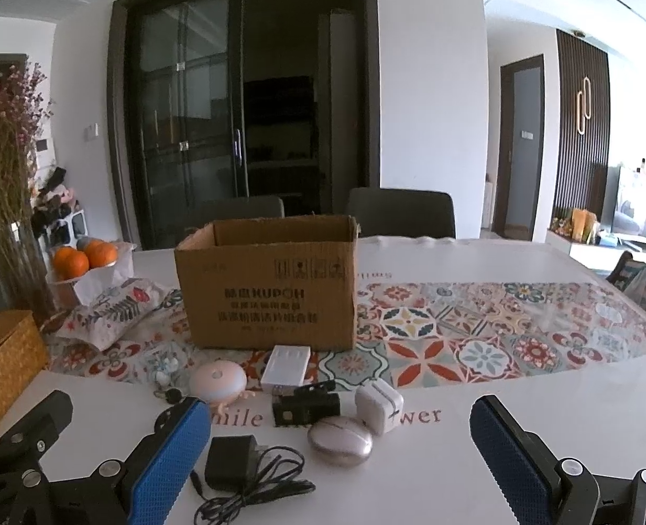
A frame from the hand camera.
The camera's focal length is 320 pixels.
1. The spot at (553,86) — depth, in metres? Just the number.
2.038
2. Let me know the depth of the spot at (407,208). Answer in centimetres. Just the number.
104.2
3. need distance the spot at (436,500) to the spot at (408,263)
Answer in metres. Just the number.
0.551
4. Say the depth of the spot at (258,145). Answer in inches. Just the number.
74.1
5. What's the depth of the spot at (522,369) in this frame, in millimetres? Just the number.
355
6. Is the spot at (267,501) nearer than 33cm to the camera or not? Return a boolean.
True
